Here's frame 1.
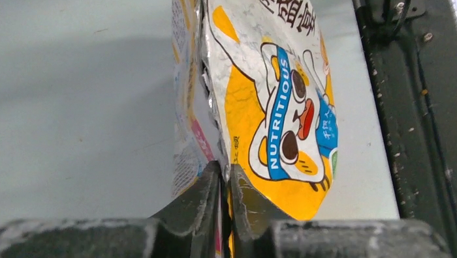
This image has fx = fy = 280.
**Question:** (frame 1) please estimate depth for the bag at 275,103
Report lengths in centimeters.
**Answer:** 19.8

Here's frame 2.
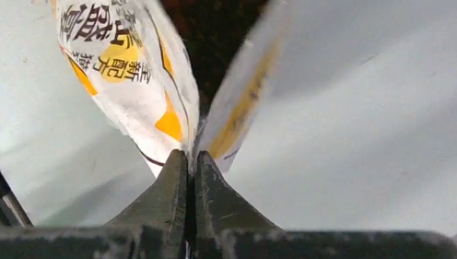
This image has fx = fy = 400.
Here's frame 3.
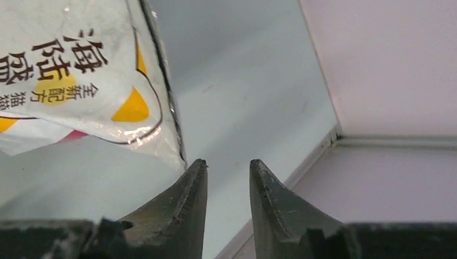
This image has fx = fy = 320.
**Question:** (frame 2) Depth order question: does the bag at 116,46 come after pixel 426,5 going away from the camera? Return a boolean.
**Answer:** false

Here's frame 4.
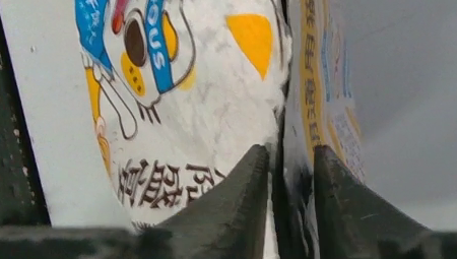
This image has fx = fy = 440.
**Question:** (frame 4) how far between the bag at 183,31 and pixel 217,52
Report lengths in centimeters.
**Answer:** 2.5

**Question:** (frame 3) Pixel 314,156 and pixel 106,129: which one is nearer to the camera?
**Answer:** pixel 106,129

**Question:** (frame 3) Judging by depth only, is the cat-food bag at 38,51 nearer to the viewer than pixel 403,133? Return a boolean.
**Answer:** true

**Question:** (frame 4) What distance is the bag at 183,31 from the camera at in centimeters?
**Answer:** 17.2

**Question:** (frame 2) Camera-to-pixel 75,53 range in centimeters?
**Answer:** 20.2

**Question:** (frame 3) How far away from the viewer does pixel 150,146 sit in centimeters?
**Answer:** 19.6

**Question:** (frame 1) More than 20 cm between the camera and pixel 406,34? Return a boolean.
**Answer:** true

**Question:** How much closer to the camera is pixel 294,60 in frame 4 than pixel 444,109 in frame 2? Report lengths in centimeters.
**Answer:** 34.3

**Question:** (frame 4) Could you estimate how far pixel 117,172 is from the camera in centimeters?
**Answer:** 25.0

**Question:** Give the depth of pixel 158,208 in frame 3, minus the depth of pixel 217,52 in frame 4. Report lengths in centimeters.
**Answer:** -6.5

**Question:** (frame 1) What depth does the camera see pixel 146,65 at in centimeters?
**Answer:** 44.1

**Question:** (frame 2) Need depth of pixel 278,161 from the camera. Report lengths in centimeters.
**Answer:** 43.6

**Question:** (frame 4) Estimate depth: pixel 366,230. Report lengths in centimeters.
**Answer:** 7.6

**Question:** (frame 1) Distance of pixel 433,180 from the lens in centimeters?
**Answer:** 36.6

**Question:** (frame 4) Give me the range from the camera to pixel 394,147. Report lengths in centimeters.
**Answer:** 39.8

